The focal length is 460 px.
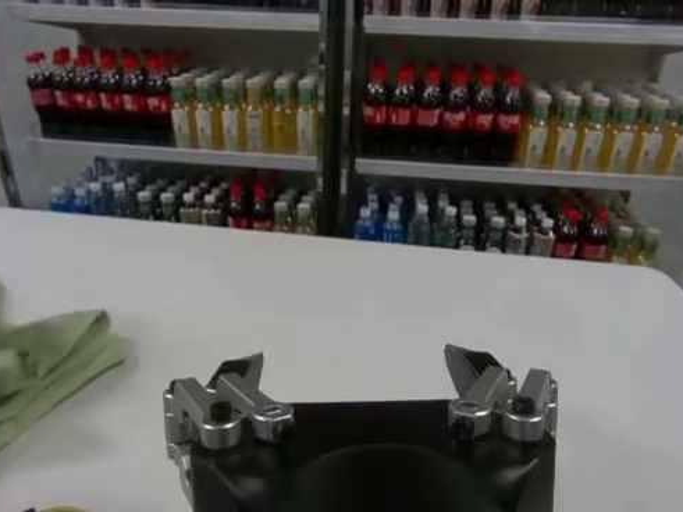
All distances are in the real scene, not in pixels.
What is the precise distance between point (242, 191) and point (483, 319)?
3.530 ft

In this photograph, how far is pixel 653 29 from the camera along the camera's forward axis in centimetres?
106.6

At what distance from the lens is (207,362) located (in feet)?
1.238

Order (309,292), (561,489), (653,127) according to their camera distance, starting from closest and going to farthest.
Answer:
(561,489) < (309,292) < (653,127)

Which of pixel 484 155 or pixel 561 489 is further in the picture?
pixel 484 155

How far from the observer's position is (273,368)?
375mm

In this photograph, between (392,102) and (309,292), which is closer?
(309,292)

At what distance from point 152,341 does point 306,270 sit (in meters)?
0.180

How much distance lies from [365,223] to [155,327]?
37.93 inches

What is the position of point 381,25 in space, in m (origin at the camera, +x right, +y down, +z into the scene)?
(0.100, -0.572, 1.131)

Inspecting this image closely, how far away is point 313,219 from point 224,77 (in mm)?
504

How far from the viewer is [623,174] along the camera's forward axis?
3.859ft

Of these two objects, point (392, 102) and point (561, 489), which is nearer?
point (561, 489)

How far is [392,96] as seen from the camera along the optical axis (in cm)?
122.5

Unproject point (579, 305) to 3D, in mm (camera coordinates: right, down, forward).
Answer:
(252, 52, 477)

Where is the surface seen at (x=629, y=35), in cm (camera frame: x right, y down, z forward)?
(68.9, -52.7, 107.7)

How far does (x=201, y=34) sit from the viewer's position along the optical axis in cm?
147.4

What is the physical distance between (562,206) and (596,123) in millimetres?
252

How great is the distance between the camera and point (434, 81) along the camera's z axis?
3.962ft

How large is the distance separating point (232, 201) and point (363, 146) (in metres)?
0.428

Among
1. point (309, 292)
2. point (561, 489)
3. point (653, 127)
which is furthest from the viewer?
point (653, 127)

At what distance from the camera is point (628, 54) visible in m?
1.382

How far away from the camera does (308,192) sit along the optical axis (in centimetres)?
148.8
